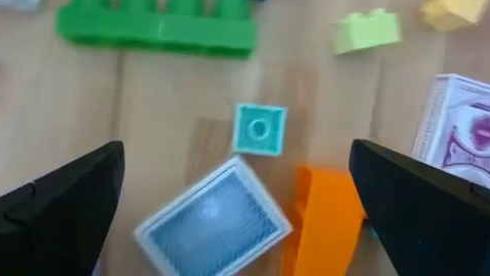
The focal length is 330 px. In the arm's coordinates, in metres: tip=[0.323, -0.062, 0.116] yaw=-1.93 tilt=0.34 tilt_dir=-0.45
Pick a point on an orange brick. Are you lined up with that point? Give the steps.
Orange brick: pixel (324, 210)
Spot straight below the gripper: (218, 120)
Offset right in the image ≈ 0.066 m
Offset up in the image ≈ -0.056 m
Image right, in the arm's axes = (cos(yaw), sin(yaw)) = (cos(-1.93), sin(-1.93)) = (-0.352, -0.936)
Image up, in the arm's axes = (-sin(yaw), cos(yaw)) = (0.936, -0.352)
Move = offset right · image right + offset up · image up = 0.066 · (-0.352, -0.936) + (-0.056) · (0.936, -0.352) = (-0.076, -0.042) m
Target = tip + move = (0.323, -0.062) + (-0.076, -0.042) = (0.247, -0.104) m
Length of the move = √((-0.076)² + (-0.042)²) = 0.087 m
Lined up (within 0.02 m)? 0.087 ≥ 0.02, so no
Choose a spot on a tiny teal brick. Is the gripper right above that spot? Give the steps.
Tiny teal brick: pixel (259, 129)
Spot straight below the gripper: (218, 120)
Offset right in the image ≈ 0.026 m
Offset up in the image ≈ -0.005 m
Image right, in the arm's axes = (cos(yaw), sin(yaw)) = (cos(-1.93), sin(-1.93)) = (-0.352, -0.936)
Image up, in the arm's axes = (-sin(yaw), cos(yaw)) = (0.936, -0.352)
Move = offset right · image right + offset up · image up = 0.026 · (-0.352, -0.936) + (-0.005) · (0.936, -0.352) = (-0.014, -0.023) m
Target = tip + move = (0.323, -0.062) + (-0.014, -0.023) = (0.309, -0.085) m
Length of the move = √((-0.014)² + (-0.023)²) = 0.027 m
Lined up (within 0.02 m)? 0.027 ≥ 0.02, so no
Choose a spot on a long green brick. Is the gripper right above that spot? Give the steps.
Long green brick: pixel (156, 21)
Spot straight below the gripper: (218, 120)
Offset right in the image ≈ -0.041 m
Offset up in the image ≈ 0.064 m
Image right, in the arm's axes = (cos(yaw), sin(yaw)) = (cos(-1.93), sin(-1.93)) = (-0.352, -0.936)
Image up, in the arm's axes = (-sin(yaw), cos(yaw)) = (0.936, -0.352)
Move = offset right · image right + offset up · image up = -0.041 · (-0.352, -0.936) + 0.064 · (0.936, -0.352) = (0.074, 0.016) m
Target = tip + move = (0.323, -0.062) + (0.074, 0.016) = (0.397, -0.046) m
Length of the move = √(0.074² + 0.016²) = 0.076 m
Lined up (within 0.02 m)? 0.076 ≥ 0.02, so no
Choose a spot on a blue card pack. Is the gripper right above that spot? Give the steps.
Blue card pack: pixel (212, 220)
Spot straight below the gripper: (218, 120)
Offset right in the image ≈ -0.006 m
Offset up in the image ≈ -0.067 m
Image right, in the arm's axes = (cos(yaw), sin(yaw)) = (cos(-1.93), sin(-1.93)) = (-0.352, -0.936)
Image up, in the arm's axes = (-sin(yaw), cos(yaw)) = (0.936, -0.352)
Move = offset right · image right + offset up · image up = -0.006 · (-0.352, -0.936) + (-0.067) · (0.936, -0.352) = (-0.061, 0.029) m
Target = tip + move = (0.323, -0.062) + (-0.061, 0.029) = (0.262, -0.033) m
Length of the move = √((-0.061)² + 0.029²) = 0.068 m
Lined up (within 0.02 m)? 0.068 ≥ 0.02, so no
